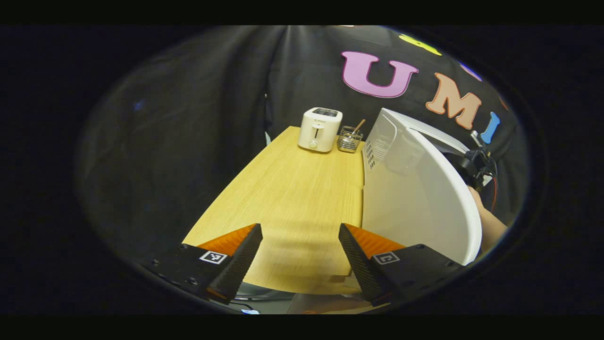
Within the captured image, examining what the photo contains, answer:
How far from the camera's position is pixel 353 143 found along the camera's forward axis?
0.548 m

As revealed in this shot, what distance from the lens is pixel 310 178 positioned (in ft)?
1.366

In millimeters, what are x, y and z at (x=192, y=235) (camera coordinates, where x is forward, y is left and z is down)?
(216, 217, 143)

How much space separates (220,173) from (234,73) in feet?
1.449

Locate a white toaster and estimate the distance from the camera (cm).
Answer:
(320,129), 45.4 cm

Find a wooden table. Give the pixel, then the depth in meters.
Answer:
[292, 198], 0.347 meters

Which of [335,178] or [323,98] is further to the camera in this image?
[323,98]

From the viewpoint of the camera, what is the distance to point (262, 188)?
35.7 centimetres

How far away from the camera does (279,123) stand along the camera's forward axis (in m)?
0.714

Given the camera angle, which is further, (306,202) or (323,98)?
(323,98)

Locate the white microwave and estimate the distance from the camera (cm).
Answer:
[415,189], 16.5 cm

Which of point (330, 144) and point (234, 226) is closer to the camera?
point (234, 226)

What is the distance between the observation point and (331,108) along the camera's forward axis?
60.9 centimetres

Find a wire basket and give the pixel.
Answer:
(349, 139)

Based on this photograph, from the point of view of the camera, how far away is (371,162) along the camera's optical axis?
41.7 cm

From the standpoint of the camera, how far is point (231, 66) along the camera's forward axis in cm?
33.6

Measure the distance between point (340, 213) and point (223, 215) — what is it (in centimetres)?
26.1

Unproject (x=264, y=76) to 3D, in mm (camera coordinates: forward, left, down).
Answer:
(501, 160, -456)

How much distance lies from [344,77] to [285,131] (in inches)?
15.00

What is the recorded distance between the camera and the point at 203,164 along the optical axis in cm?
44.9

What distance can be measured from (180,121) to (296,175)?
38.2 cm
